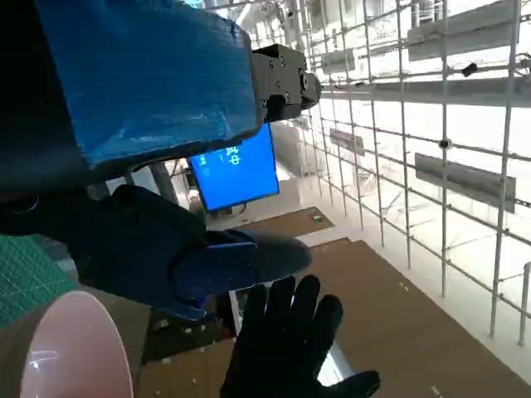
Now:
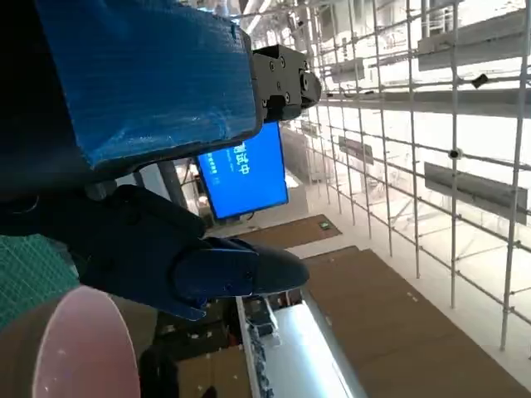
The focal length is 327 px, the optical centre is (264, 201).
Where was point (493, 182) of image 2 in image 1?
[482, 171]
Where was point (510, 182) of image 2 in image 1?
[499, 171]
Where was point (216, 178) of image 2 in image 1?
[206, 170]
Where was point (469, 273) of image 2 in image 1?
[459, 262]
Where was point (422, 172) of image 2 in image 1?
[413, 163]
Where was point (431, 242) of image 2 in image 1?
[422, 232]
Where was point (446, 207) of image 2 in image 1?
[437, 197]
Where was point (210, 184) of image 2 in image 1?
[200, 176]
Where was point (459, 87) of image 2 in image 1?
[449, 77]
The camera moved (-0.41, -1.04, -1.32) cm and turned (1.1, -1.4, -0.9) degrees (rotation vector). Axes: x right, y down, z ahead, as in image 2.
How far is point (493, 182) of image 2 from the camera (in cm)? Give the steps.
In image 1: (482, 171)
Lens distortion: small
With the camera's turn undone = (482, 171) rotated by (-1.1, 1.4, 0.9) degrees = (494, 180)
Parallax in y = 180 - 182 = -2 px, too small to triangulate
Depth ~ 249.2 cm
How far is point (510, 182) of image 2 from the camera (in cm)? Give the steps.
In image 1: (499, 171)
Lens distortion: small
With the camera's turn undone = (499, 171) rotated by (-1.1, 1.4, 0.9) degrees = (511, 181)
Parallax in x = 511 - 510 = 1 px, too small to triangulate
Depth ~ 238.1 cm
